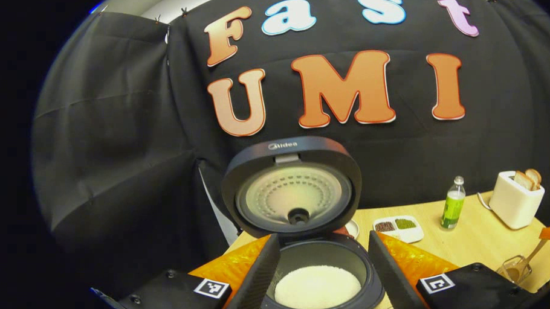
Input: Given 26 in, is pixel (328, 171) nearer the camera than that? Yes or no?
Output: yes
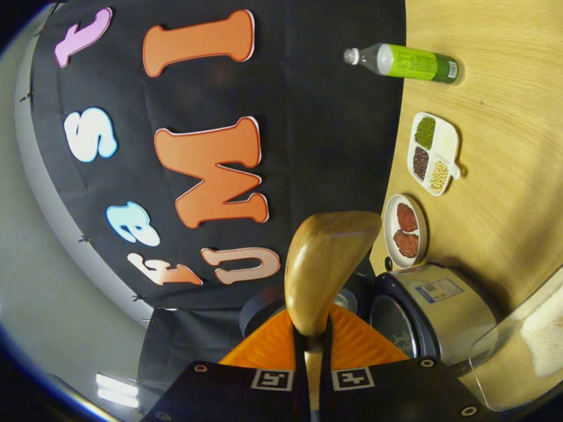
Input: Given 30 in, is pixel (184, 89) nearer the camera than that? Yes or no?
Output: yes
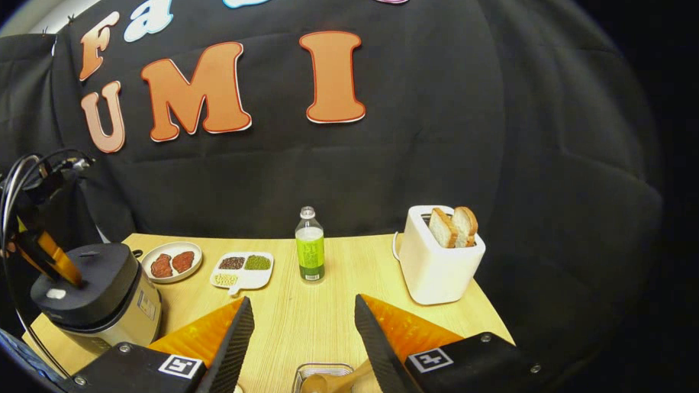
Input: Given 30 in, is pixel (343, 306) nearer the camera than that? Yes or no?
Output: yes
